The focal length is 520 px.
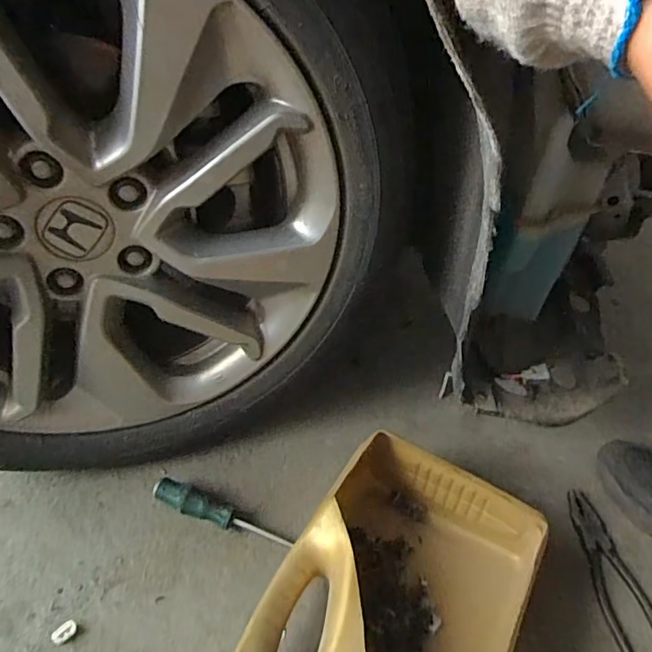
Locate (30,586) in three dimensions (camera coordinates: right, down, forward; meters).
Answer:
(-0.301, 0.266, 0.529)

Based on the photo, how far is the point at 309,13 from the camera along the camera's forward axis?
37.9 centimetres

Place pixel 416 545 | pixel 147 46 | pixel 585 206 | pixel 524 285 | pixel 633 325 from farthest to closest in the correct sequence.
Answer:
pixel 633 325 > pixel 416 545 > pixel 524 285 > pixel 585 206 > pixel 147 46

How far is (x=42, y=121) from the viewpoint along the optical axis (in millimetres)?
380

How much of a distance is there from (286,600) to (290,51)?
0.462 metres

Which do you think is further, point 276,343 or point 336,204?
point 276,343

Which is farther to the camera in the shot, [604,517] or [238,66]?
[604,517]

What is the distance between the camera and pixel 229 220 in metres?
0.517

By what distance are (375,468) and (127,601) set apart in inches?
11.82

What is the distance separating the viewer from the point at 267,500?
607 millimetres

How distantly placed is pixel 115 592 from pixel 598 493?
568 mm

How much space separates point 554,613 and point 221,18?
619 mm

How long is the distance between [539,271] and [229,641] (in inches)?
18.48

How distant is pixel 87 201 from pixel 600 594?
64.6 centimetres

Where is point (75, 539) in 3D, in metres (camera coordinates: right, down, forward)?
(-0.273, 0.233, 0.567)

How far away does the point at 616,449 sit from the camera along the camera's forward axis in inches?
25.85

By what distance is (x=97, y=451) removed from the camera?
59.0cm

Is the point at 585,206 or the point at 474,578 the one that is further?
the point at 474,578

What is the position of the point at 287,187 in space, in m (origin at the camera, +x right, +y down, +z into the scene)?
(-0.038, -0.135, 0.508)

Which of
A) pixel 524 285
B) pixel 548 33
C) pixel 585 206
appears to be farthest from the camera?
pixel 524 285

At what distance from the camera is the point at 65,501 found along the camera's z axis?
599 millimetres

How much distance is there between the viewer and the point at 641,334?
0.908 meters

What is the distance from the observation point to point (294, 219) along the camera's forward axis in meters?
0.508
